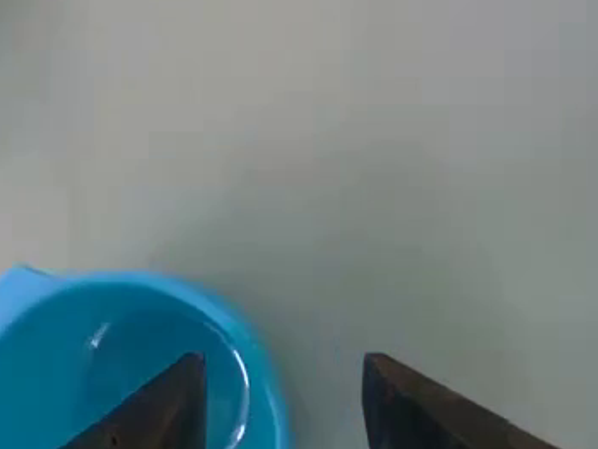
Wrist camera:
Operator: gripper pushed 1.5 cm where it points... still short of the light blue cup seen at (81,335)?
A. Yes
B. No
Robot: A
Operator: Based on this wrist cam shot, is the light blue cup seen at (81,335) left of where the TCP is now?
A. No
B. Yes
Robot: B
